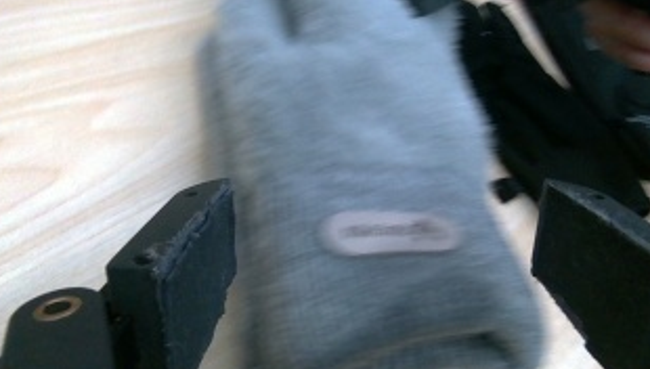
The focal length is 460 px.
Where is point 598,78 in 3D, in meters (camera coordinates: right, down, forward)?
(0.198, -0.077, 0.318)

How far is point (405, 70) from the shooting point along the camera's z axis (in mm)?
175

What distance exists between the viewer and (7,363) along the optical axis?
0.182 feet

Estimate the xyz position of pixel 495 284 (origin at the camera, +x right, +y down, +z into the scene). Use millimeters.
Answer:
(50, 29, 130)

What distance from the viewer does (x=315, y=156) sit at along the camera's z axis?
0.157m

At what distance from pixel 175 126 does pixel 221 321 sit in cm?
8.5

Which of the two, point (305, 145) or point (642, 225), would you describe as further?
point (305, 145)

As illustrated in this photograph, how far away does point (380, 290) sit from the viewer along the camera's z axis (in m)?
0.133

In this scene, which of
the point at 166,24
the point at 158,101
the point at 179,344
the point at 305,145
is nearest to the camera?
the point at 179,344

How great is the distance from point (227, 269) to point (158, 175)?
0.311 feet

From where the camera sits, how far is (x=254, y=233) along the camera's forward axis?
0.503 ft

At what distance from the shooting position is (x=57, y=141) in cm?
17.6

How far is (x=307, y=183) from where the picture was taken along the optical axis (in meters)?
0.152

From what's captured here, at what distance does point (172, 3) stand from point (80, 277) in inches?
5.79

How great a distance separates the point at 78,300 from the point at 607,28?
0.254 m

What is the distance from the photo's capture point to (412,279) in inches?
5.26

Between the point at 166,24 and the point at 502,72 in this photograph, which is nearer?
the point at 166,24

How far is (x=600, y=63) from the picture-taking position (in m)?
0.327

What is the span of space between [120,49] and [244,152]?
0.090 m

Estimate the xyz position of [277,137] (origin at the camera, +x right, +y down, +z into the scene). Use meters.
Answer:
(-0.017, -0.017, 0.162)

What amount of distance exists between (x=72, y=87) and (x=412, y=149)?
141mm

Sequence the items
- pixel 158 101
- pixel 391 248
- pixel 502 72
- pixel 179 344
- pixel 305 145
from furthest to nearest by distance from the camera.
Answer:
pixel 502 72 > pixel 158 101 > pixel 305 145 > pixel 391 248 > pixel 179 344

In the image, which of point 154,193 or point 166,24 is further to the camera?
point 166,24
